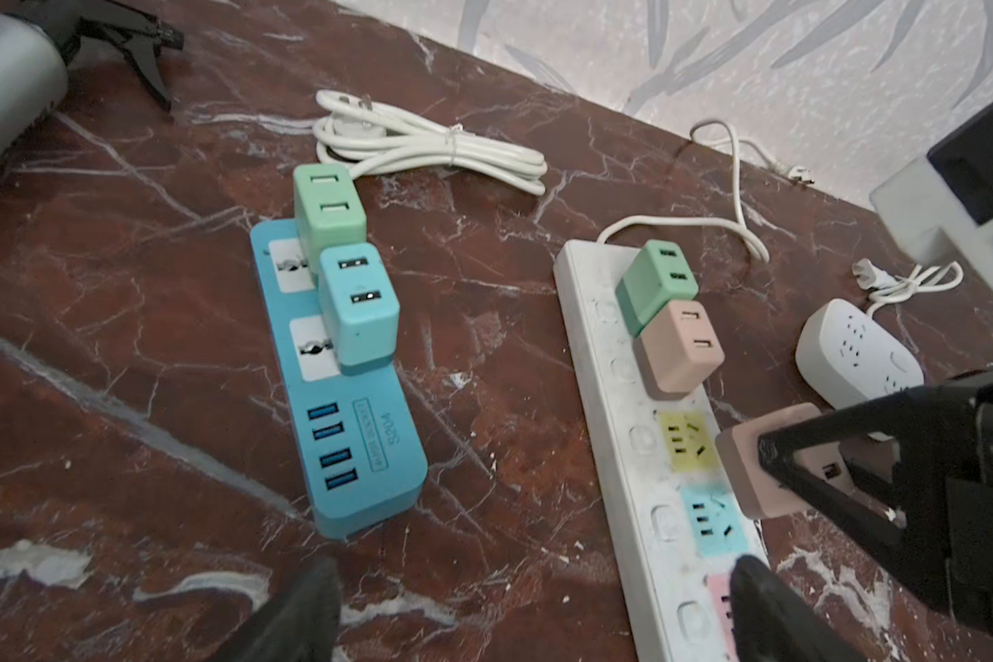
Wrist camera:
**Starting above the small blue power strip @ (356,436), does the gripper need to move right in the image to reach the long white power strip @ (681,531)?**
yes

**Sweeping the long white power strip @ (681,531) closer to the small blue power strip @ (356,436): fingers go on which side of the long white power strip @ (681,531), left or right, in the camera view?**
right

